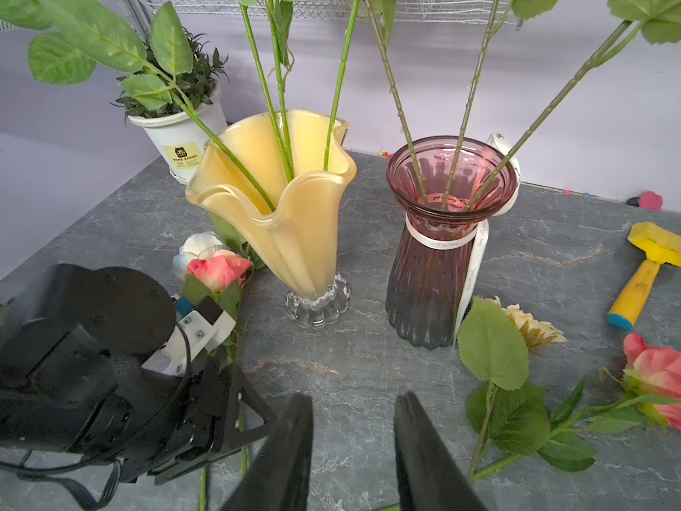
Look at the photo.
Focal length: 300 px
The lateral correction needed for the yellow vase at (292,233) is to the left.
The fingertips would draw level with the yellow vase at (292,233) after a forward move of 6.7 inches.
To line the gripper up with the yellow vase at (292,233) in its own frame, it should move 2.0 inches to the left and 0.9 inches down.
